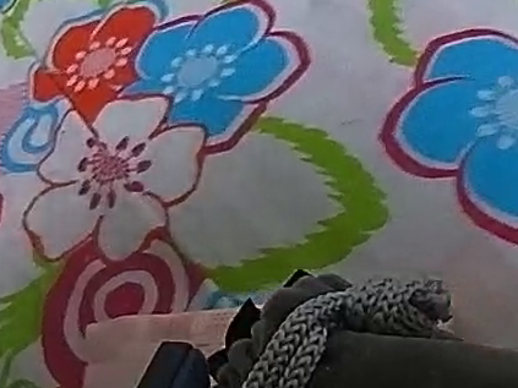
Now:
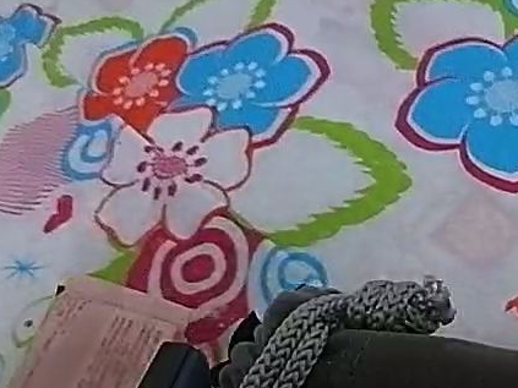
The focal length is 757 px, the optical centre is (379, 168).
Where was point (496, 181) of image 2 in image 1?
[497, 226]
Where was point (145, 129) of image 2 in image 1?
[92, 117]
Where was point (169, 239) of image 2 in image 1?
[98, 258]
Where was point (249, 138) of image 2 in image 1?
[203, 140]
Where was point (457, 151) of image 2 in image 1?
[452, 179]
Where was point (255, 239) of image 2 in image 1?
[194, 274]
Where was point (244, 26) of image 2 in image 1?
out of view
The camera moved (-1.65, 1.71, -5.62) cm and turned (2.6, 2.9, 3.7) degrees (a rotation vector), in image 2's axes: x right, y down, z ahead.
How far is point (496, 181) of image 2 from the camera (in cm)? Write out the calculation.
Same point in image 1: (497, 226)
Lens distortion: small
With the camera's turn undone = (497, 226) rotated by (-2.6, -2.9, -3.7) degrees = (463, 254)
Parallax in y = 254 - 181 = 73 px
Pixels from centre = 254 - 168 = 86 px
Depth = (focal length * move down - pixels from centre * move ahead) / parallax = (757 * 1.71 - 86 * (-5.62)) / 73 = (1294.47 - (-483.32)) / 73 = 1777.79 / 73 = 24.4 cm
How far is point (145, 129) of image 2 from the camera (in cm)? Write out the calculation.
Same point in image 1: (92, 117)
Lens distortion: too large to triangulate
Depth by eye ~ 30.2 cm
